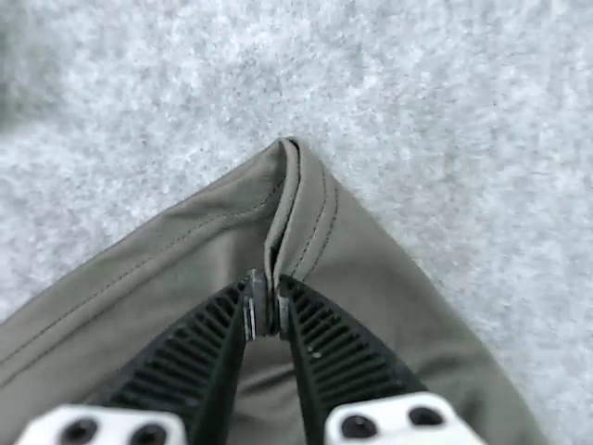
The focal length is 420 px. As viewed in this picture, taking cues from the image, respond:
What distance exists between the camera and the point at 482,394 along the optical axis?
188mm

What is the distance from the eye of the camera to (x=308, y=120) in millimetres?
153

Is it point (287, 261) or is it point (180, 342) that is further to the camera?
point (287, 261)

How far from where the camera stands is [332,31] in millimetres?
146

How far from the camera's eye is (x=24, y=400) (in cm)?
14.5

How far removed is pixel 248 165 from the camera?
0.148 meters

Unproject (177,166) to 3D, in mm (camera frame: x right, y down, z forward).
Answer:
(-38, -18, 147)

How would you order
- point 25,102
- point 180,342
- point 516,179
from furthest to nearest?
point 516,179 → point 25,102 → point 180,342

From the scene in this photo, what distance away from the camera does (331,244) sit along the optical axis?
0.511ft

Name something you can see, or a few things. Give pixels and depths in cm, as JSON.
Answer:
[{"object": "olive shirt", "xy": [306, 212], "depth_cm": 14.9}]

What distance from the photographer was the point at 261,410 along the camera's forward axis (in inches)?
6.60

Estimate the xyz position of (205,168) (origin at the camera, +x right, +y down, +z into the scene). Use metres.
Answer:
(-0.029, -0.017, 0.149)

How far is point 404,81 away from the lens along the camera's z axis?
0.156 metres

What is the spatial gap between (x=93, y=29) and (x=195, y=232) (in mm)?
71

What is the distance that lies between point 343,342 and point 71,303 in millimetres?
96

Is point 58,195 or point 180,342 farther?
point 58,195

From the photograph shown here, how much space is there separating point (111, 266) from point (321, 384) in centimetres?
8.9

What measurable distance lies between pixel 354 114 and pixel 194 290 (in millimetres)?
87
